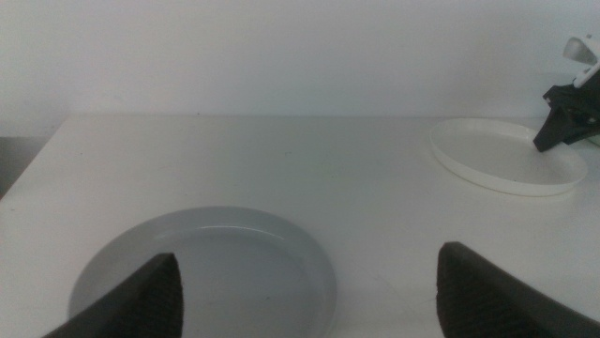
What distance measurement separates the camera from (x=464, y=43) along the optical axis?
0.608 metres

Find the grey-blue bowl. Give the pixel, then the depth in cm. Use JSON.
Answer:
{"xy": [216, 263], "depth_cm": 34.7}

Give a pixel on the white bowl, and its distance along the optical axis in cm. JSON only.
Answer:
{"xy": [502, 155], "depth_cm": 57.2}

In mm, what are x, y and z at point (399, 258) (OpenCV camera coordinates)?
(83, 76, 369)

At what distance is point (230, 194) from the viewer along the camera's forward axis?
445mm

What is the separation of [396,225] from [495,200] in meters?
0.134

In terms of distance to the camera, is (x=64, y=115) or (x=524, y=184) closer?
(x=524, y=184)

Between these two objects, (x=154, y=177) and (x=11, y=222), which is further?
(x=154, y=177)

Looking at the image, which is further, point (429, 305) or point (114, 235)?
point (114, 235)

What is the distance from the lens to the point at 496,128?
0.630 metres

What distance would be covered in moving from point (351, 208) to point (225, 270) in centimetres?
15.2

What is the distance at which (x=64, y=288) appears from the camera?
316 mm

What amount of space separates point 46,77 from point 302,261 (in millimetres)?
463

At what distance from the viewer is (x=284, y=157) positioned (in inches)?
20.79

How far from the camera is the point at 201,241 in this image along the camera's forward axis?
1.213 feet

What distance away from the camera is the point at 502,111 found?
668 millimetres

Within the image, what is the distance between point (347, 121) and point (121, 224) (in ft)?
1.217

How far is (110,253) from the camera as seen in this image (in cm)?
33.5

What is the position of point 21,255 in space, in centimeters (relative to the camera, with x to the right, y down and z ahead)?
(-22.9, 6.8, 34.3)
